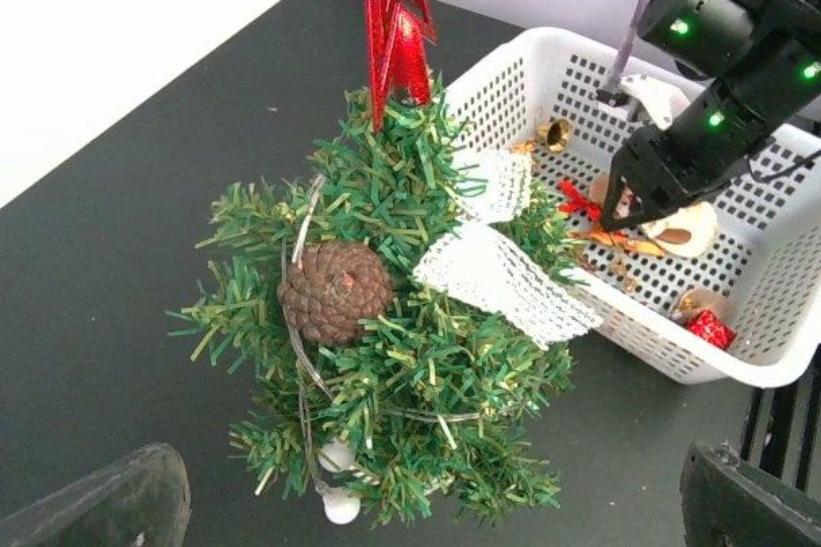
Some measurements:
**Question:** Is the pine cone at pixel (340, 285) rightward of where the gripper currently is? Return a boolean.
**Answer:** false

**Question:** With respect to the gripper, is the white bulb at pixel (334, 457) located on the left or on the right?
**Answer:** left

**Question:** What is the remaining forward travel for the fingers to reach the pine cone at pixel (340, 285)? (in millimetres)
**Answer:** 93 millimetres

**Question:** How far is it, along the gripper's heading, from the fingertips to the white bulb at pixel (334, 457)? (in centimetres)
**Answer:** 8.8 centimetres

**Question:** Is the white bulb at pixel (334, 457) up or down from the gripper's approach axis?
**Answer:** down

